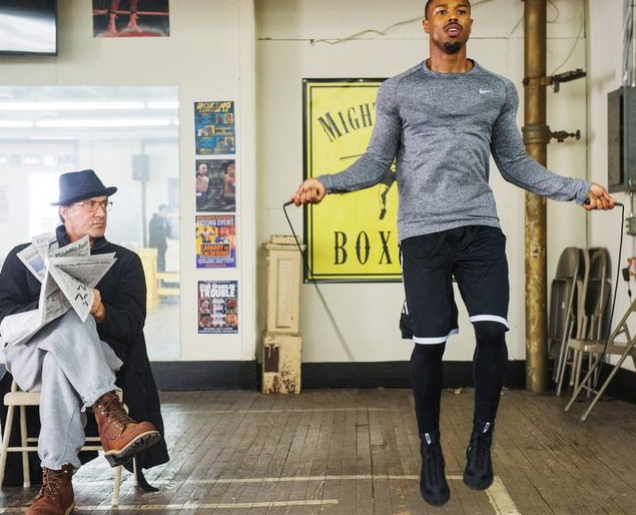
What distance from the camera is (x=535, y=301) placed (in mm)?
6261

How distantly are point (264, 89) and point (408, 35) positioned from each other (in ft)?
3.78

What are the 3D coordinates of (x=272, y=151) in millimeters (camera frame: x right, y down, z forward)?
(-341, -800, 6545)

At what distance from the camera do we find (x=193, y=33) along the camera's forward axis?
6321 mm

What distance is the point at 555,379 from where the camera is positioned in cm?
619

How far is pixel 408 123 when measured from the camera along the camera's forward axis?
315 cm

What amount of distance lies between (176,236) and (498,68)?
270 centimetres

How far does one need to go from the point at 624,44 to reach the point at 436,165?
3278 millimetres

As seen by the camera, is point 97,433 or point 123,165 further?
point 123,165

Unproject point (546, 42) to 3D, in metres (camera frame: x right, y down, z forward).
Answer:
(1.68, -1.58, 6.38)

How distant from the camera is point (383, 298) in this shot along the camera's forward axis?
6.55 metres

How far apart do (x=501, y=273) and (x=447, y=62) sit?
0.78 meters

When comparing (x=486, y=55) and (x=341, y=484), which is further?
(x=486, y=55)

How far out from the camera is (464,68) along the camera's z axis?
3.15m

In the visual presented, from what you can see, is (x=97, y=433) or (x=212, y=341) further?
(x=212, y=341)

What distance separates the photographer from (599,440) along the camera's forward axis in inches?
177

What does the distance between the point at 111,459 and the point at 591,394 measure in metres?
3.98

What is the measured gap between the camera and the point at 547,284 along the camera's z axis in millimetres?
6461

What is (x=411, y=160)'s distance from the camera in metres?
3.15

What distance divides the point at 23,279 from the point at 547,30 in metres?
4.62

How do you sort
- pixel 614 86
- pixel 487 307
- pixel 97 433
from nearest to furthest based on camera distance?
pixel 487 307 < pixel 97 433 < pixel 614 86

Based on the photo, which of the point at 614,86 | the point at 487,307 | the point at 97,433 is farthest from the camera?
the point at 614,86

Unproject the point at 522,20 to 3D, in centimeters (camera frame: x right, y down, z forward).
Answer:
(152, -177, 647)
